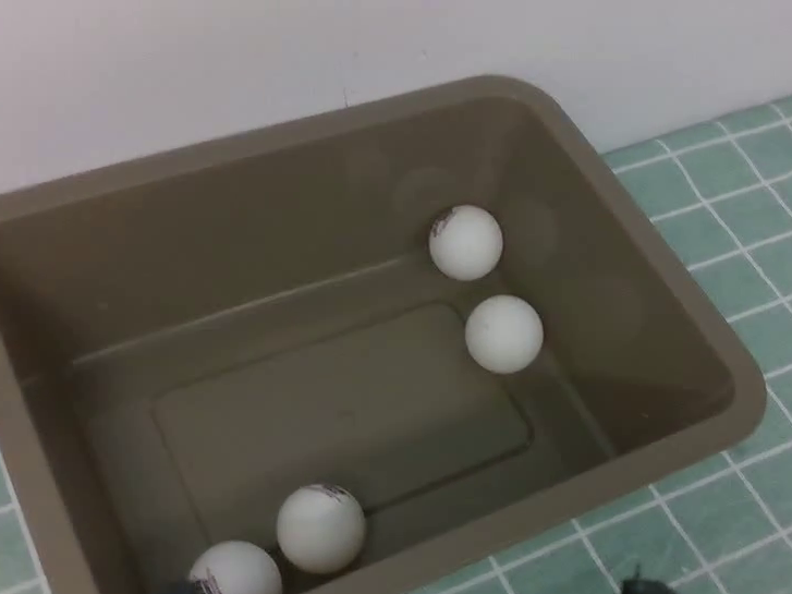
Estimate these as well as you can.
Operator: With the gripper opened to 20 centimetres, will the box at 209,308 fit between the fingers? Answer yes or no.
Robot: no
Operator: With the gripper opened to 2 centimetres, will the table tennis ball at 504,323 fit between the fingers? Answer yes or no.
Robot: no
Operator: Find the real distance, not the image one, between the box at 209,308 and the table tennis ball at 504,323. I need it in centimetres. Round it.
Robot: 15
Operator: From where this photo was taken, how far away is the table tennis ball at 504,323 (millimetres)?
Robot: 494
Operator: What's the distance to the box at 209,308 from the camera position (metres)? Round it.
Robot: 0.51
